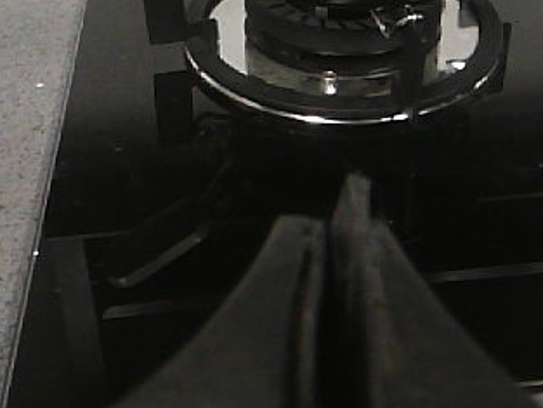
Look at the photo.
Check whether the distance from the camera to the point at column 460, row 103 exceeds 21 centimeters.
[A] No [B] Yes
B
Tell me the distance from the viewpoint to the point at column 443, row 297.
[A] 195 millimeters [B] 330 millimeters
B
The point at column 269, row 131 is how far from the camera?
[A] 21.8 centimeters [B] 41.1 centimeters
B
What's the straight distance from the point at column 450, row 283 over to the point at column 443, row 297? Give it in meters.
0.008 meters.
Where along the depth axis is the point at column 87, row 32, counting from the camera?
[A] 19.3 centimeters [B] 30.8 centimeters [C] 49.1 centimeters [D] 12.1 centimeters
C
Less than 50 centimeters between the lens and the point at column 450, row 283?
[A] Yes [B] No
A
